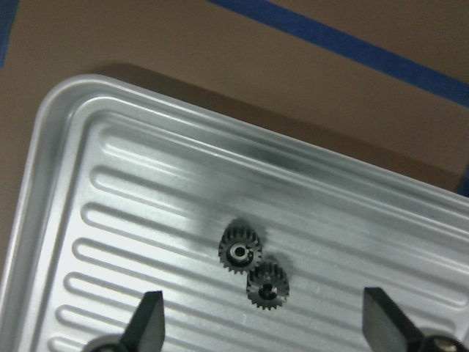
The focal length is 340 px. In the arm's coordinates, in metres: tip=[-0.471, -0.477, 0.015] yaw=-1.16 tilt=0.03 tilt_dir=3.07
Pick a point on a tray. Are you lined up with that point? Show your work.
Tray: pixel (110, 147)
Spot straight below the gripper: (260, 291)
Error right in the picture ≈ -0.074 m
Error up in the picture ≈ 0.073 m
Picture right, in the arm's axes = (cos(yaw), sin(yaw)) = (cos(-1.16), sin(-1.16)) = (0.399, -0.917)
Picture up, in the arm's axes = (-sin(yaw), cos(yaw)) = (0.917, 0.399)
Move = error right · picture right + error up · picture up = -0.074 · (0.399, -0.917) + 0.073 · (0.917, 0.399) = (0.037, 0.097) m
Goal = tip + move = (-0.471, -0.477) + (0.037, 0.097) = (-0.434, -0.380) m
Length of the move = √(0.037² + 0.097²) = 0.104 m
Lined up (within 0.02 m)? 0.104 ≥ 0.02, so no
